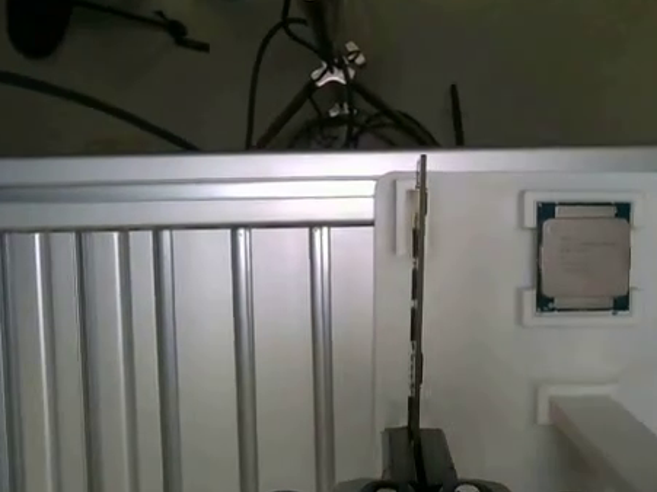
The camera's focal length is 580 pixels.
Operator: Estimate how far from the lens the plastic holder located at (490, 312) is. I need it in cm.
Robot: 27.4
Operator: Depth to the point at (544, 444), please. I need it in cm.
Robot: 27.6
Operator: Please tell me the depth of the point at (411, 21) as seen from the camera. I need it in cm.
Robot: 112.0
Operator: Find the depth of the point at (491, 187). I need it in cm.
Robot: 27.2
